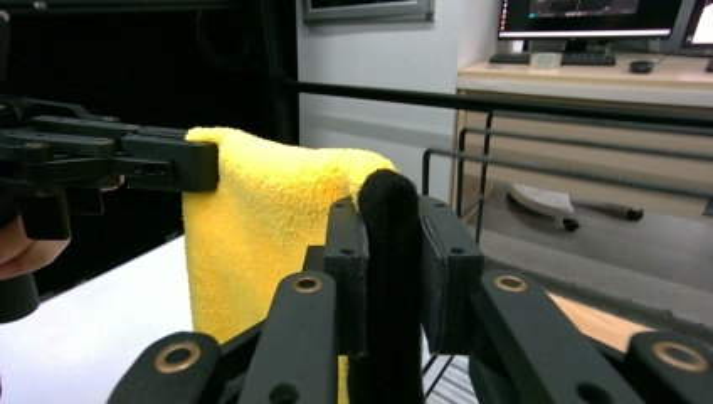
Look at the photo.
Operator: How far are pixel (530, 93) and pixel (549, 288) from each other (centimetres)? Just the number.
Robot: 71.7
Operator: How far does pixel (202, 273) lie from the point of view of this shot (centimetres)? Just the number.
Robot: 18.2
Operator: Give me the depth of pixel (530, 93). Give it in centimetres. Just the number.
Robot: 124.1
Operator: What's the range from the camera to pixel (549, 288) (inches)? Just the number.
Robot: 53.6
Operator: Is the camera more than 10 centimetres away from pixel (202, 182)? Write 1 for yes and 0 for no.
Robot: 1
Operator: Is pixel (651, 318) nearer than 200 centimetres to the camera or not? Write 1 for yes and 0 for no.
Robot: 1
